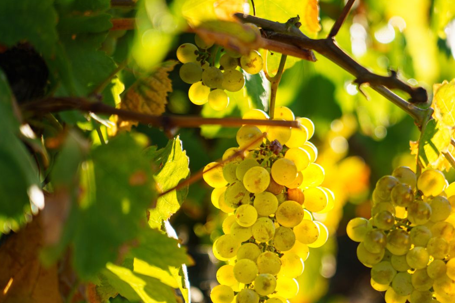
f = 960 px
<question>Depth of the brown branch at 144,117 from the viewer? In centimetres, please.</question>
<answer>about 44.9 cm</answer>
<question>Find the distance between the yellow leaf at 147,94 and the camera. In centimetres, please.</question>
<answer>about 62.6 cm</answer>
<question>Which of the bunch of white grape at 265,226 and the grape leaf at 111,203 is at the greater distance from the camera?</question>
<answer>the bunch of white grape</answer>
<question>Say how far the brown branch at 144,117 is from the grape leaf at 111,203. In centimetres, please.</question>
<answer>about 4.8 cm</answer>
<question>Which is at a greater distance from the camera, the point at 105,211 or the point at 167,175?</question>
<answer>the point at 167,175</answer>
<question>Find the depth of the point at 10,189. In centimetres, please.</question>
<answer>about 41.3 cm</answer>
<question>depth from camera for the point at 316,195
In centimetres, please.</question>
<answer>about 53.2 cm</answer>
